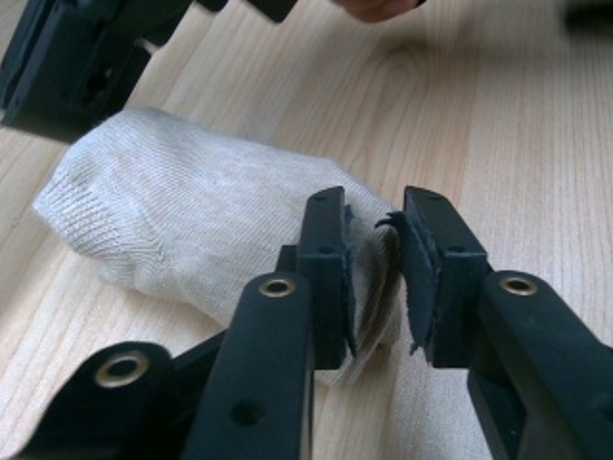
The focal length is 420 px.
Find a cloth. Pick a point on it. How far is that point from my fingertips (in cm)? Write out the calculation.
Where the fingertips would meet: at (382, 237), depth ≈ 11.2 cm
Cloth: at (171, 198), depth ≈ 10.1 cm
Forward = object depth - fingertip depth = 10.1 - 11.2 = -1.1 cm
Right of the fingertips ≈ -5.2 cm
Down from the fingertips ≈ -1.0 cm
Distance = √(forward² + right² + down²) = √((-1.1)² + (-5.2)² + (-1.0)²) = 5.4 cm
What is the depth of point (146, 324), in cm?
12.6
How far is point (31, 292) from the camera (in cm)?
13.4
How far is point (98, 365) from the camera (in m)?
0.056
